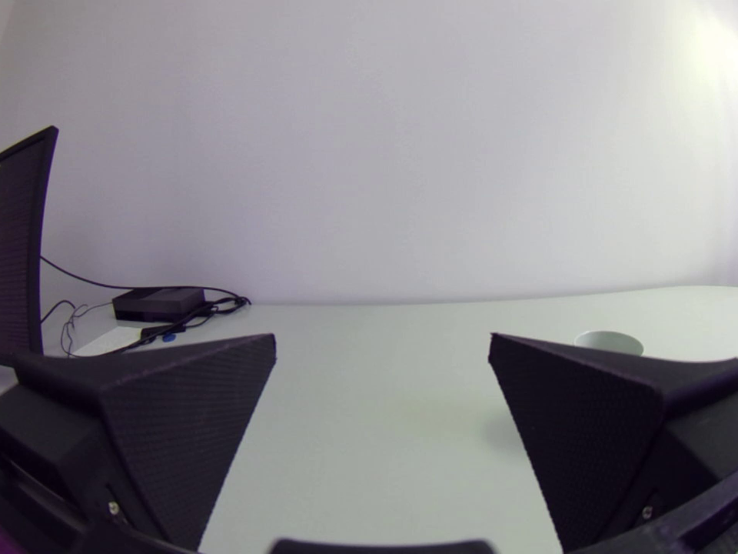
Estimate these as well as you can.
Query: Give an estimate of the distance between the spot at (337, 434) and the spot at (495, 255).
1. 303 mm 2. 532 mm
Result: 2. 532 mm
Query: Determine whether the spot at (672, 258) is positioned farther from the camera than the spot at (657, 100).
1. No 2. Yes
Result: 2. Yes
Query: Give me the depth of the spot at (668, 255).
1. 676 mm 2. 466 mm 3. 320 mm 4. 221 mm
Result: 1. 676 mm
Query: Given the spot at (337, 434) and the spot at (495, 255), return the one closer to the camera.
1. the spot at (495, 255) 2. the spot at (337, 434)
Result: 2. the spot at (337, 434)
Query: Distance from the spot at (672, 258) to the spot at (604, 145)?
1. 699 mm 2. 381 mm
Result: 2. 381 mm
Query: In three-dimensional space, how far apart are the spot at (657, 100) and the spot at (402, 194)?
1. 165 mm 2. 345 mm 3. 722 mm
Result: 3. 722 mm
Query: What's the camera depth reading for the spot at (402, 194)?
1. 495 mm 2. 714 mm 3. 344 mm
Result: 2. 714 mm
